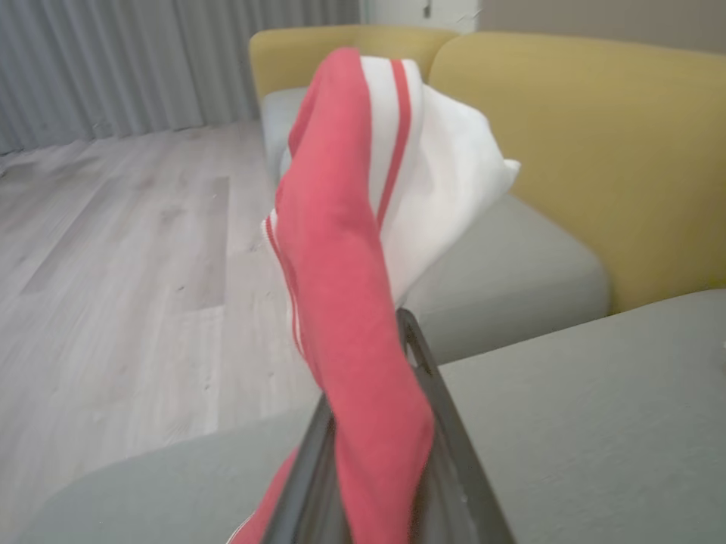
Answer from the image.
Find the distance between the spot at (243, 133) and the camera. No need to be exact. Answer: 118 in from the camera.
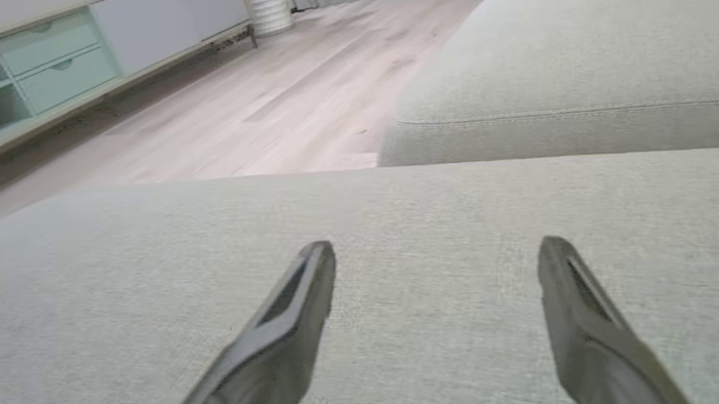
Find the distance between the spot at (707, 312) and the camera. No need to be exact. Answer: 7 in from the camera.
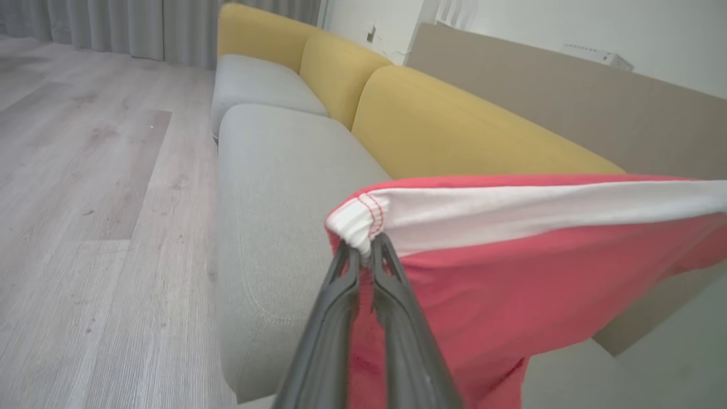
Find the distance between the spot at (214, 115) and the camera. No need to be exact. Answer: 53 in from the camera.
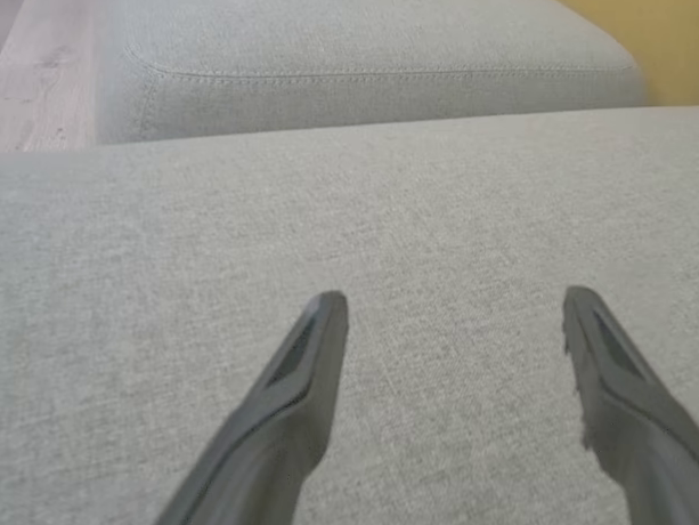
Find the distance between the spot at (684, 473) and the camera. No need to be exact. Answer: 2 in from the camera.
